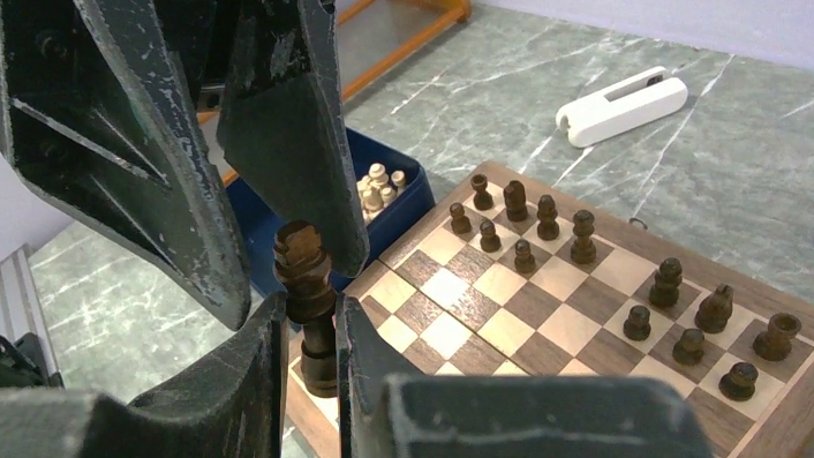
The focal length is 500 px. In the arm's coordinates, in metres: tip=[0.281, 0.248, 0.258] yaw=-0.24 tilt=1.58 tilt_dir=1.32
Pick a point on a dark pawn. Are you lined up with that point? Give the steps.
Dark pawn: pixel (738, 380)
Going straight down, the gripper lands at: (316, 307)
Offset right in the image ~ 0.169 m
Offset up in the image ~ 0.039 m (as if seen from straight overhead; perspective puts the point's pixel below the landing spot)
Image right, in the arm's axes = (cos(yaw), sin(yaw)) = (cos(-0.24), sin(-0.24)) = (0.971, -0.238)
Image up, in the arm's axes = (-sin(yaw), cos(yaw)) = (0.238, 0.971)
Move = offset right * image right + offset up * image up = 0.169 * (0.971, -0.238) + 0.039 * (0.238, 0.971) = (0.173, -0.002) m
Target = tip + move = (0.281, 0.248) + (0.173, -0.002) = (0.454, 0.246) m
Distance to move = sqrt(0.173**2 + (-0.002)**2) = 0.173 m
Lined up (within 0.02 m)? 0.173 >= 0.02, so no
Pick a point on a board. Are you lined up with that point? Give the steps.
Board: pixel (477, 318)
Going straight down, the gripper lands at: (316, 307)
Offset right in the image ~ 0.038 m
Offset up in the image ~ 0.121 m (as if seen from straight overhead; perspective puts the point's pixel below the landing spot)
Image right, in the arm's axes = (cos(yaw), sin(yaw)) = (cos(-0.24), sin(-0.24)) = (0.971, -0.238)
Image up, in the arm's axes = (-sin(yaw), cos(yaw)) = (0.238, 0.971)
Move = offset right * image right + offset up * image up = 0.038 * (0.971, -0.238) + 0.121 * (0.238, 0.971) = (0.066, 0.108) m
Target = tip + move = (0.281, 0.248) + (0.066, 0.108) = (0.347, 0.356) m
Distance to move = sqrt(0.066**2 + 0.108**2) = 0.127 m
Lined up (within 0.02 m)? 0.127 >= 0.02, so no
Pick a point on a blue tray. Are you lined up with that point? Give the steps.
Blue tray: pixel (259, 223)
Going straight down, the gripper lands at: (316, 307)
Offset right in the image ~ -0.174 m
Offset up in the image ~ 0.306 m
Image right, in the arm's axes = (cos(yaw), sin(yaw)) = (cos(-0.24), sin(-0.24)) = (0.971, -0.238)
Image up, in the arm's axes = (-sin(yaw), cos(yaw)) = (0.238, 0.971)
Move = offset right * image right + offset up * image up = -0.174 * (0.971, -0.238) + 0.306 * (0.238, 0.971) = (-0.096, 0.339) m
Target = tip + move = (0.281, 0.248) + (-0.096, 0.339) = (0.185, 0.587) m
Distance to move = sqrt((-0.096)**2 + 0.339**2) = 0.352 m
Lined up (within 0.02 m)? 0.352 >= 0.02, so no
